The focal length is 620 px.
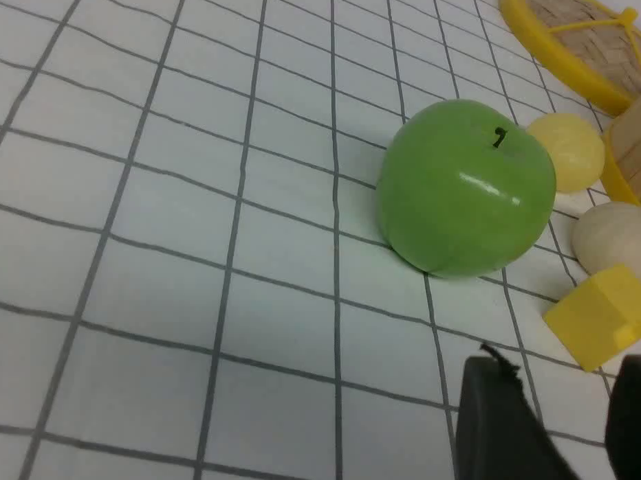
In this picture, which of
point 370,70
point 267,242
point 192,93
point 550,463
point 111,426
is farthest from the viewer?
point 370,70

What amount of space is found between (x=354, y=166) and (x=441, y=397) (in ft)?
0.427

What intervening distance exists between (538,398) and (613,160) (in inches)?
9.04

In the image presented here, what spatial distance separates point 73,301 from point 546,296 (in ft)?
0.752

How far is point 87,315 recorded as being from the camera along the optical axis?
0.671 ft

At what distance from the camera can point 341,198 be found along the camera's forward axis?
301 mm

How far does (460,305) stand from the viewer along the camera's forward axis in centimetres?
28.7

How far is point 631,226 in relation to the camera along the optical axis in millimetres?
342

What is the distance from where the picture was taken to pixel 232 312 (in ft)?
0.755

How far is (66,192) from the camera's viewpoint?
9.21 inches

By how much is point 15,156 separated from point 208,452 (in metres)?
0.133

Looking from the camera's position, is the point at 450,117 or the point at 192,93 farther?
the point at 192,93

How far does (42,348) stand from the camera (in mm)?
191

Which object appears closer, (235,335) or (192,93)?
(235,335)

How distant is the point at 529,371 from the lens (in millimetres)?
279

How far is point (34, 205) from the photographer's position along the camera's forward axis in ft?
0.736

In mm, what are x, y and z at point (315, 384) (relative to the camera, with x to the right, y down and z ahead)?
(-2, 53, 225)

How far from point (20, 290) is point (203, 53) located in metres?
0.178

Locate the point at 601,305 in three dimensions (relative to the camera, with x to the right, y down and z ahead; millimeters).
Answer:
(128, 30, 283)

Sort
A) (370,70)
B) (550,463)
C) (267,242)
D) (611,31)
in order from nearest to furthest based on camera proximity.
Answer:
(550,463), (267,242), (370,70), (611,31)

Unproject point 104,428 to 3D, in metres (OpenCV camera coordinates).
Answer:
(-0.064, 0.056, 0.183)

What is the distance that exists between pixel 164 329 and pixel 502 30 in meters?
0.445

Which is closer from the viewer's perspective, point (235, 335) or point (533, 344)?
point (235, 335)
